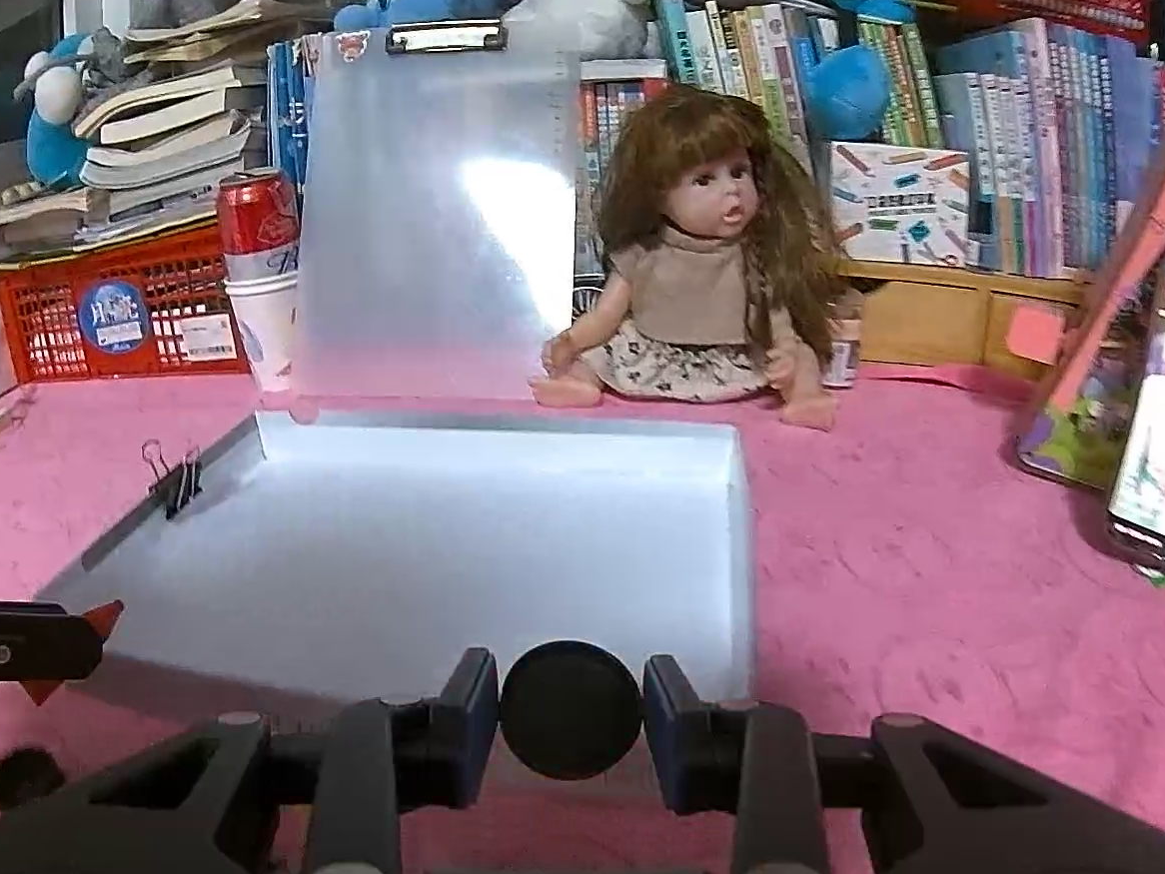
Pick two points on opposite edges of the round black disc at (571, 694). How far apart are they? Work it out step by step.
Actual size ≈ 2.9 cm
Edges: (571, 640), (571, 780)
Apparent size = 780 − 640 = 140 px
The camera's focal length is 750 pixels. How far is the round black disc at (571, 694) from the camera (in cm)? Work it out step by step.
Depth = focal length × actual size ÷ apparent size = 750 × 2.9 ÷ 140 = 15.5 cm
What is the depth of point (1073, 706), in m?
0.240
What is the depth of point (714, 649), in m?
0.288
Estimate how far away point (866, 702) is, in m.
0.259
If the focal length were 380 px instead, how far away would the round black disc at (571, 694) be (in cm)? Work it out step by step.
Depth = focal length × actual size ÷ apparent size = 380 × 2.9 ÷ 140 = 7.9 cm
